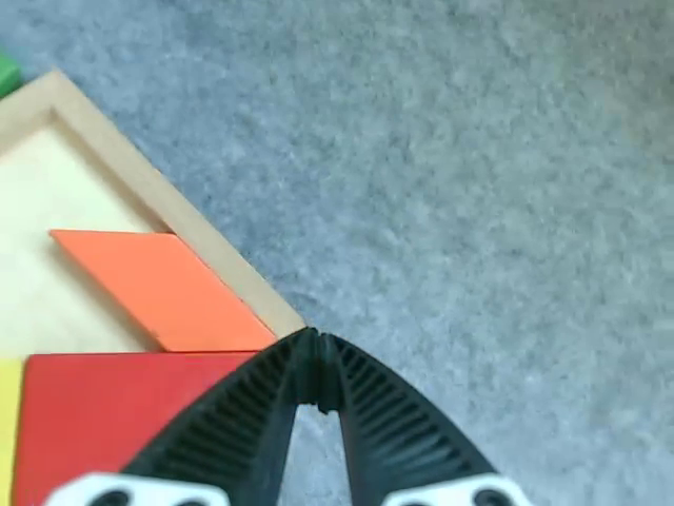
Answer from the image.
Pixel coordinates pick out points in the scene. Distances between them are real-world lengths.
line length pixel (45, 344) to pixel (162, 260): 3.9 centimetres.
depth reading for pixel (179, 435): 8.4 centimetres.
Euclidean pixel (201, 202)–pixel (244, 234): 1.7 centimetres.
